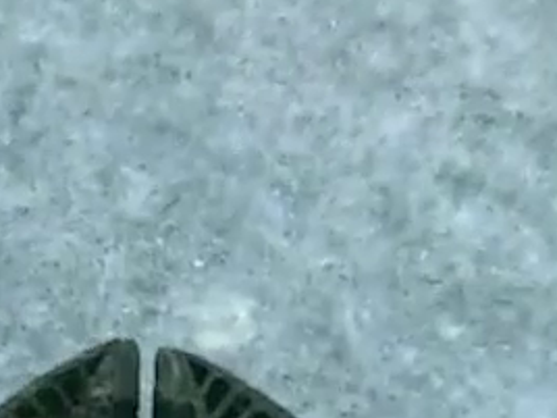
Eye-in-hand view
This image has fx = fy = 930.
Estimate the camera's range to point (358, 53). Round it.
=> 15 centimeters from the camera.
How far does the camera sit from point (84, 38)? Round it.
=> Close to 15 centimeters.
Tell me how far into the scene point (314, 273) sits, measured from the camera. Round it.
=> About 14 centimeters from the camera.
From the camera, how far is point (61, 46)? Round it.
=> Depth: 15 centimeters.
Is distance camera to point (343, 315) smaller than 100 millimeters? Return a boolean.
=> false
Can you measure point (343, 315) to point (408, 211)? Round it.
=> Straight line: 2 centimeters.
